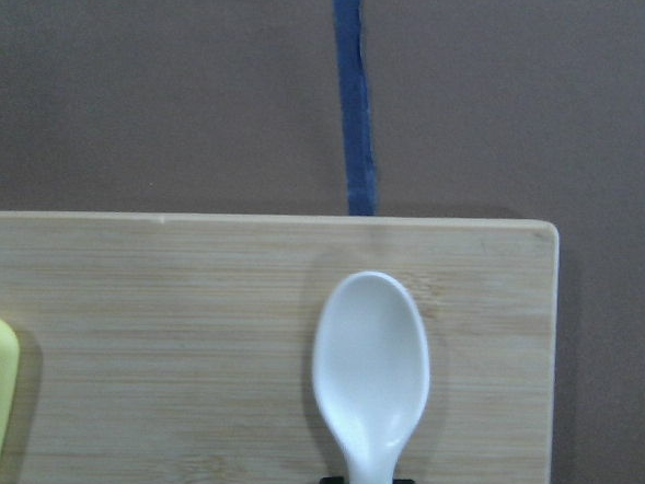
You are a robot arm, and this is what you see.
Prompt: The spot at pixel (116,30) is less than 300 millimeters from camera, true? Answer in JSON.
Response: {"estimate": true}

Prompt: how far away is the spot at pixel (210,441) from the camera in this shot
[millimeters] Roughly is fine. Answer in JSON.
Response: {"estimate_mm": 154}

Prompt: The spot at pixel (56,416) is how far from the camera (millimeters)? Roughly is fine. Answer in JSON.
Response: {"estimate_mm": 155}

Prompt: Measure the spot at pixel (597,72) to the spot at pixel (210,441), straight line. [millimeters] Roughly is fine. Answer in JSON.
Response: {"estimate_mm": 169}

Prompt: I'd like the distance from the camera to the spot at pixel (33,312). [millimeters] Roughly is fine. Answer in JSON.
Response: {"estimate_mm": 154}

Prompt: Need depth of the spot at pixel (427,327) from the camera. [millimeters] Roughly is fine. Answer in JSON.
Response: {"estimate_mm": 150}

